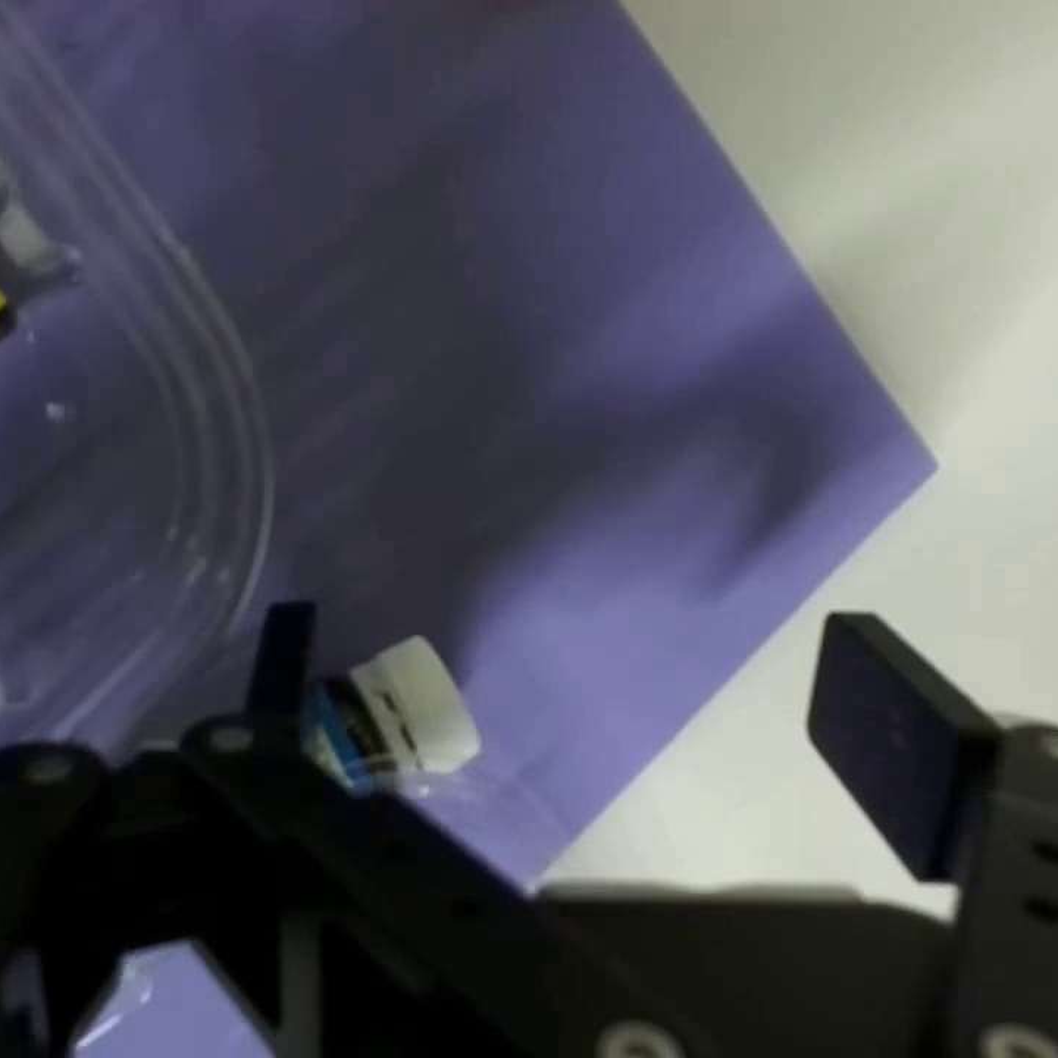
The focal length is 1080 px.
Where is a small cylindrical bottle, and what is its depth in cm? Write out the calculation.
Position in the image: (387, 722)
Edges: (358, 667), (408, 775)
Size in pixels = √((408 − 358)² + (775 − 667)²) = 119 px
Real size ≈ 1.9 cm
Distance = focal length × real size ÷ size in pixels = 1080 × 1.9 ÷ 119 = 17.2 cm
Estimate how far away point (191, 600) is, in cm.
17.6
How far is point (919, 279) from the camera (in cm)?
20.2
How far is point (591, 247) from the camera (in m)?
0.183
